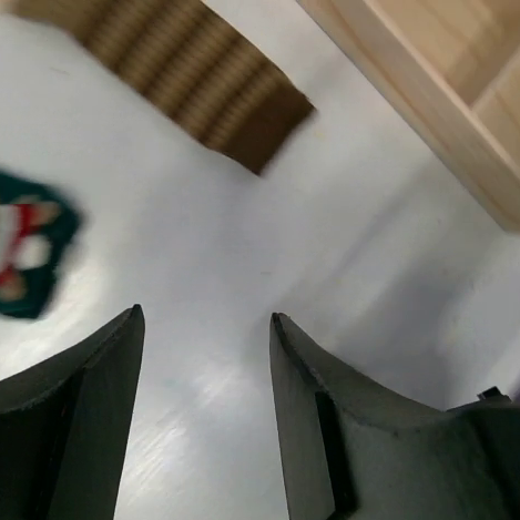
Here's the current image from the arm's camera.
If the end effector travels 59 cm straight along where it's pointed, does it stop short of the wooden tray at (480, 74)? (yes/no)
no
To grab the wooden tray at (480, 74), do I steer left or right?
right
